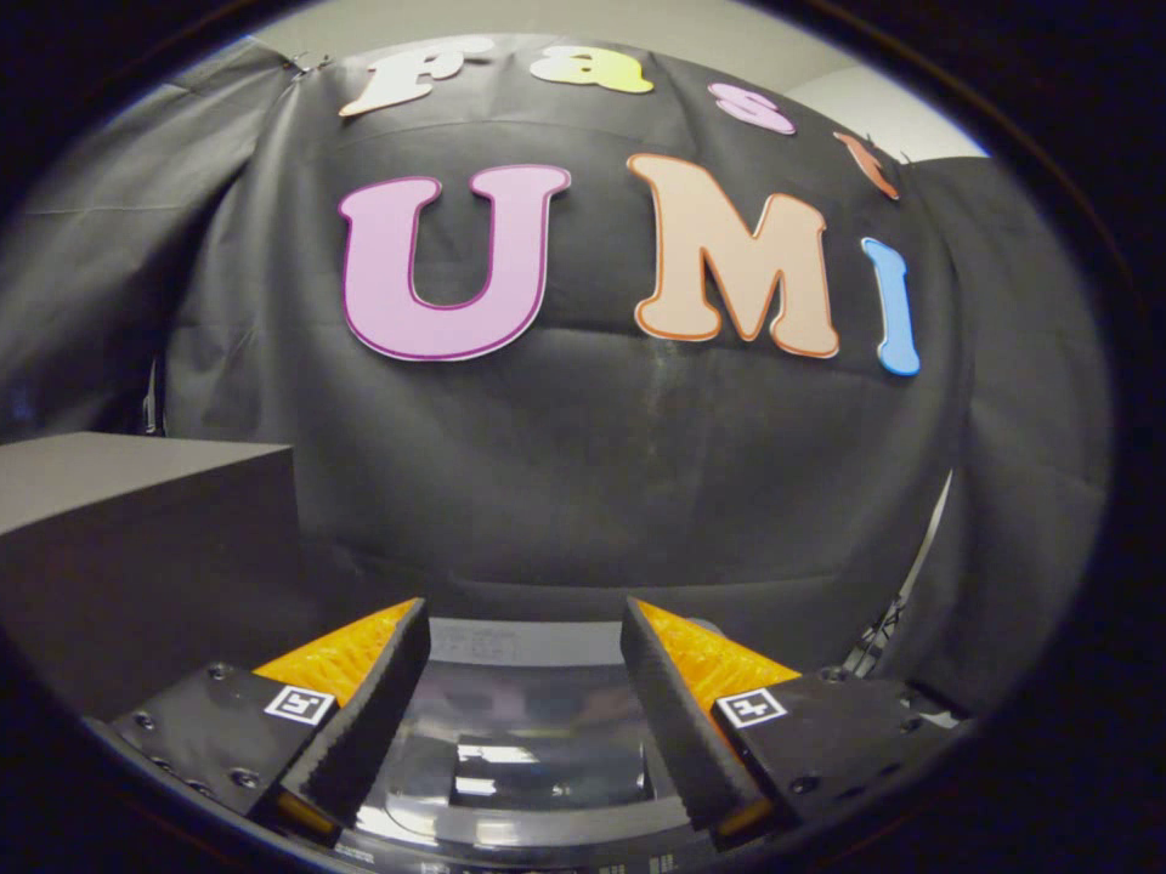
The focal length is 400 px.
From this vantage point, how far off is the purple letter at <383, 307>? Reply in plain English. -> Roughly 421 mm.
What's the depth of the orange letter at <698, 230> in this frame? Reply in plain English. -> 372 mm from the camera.
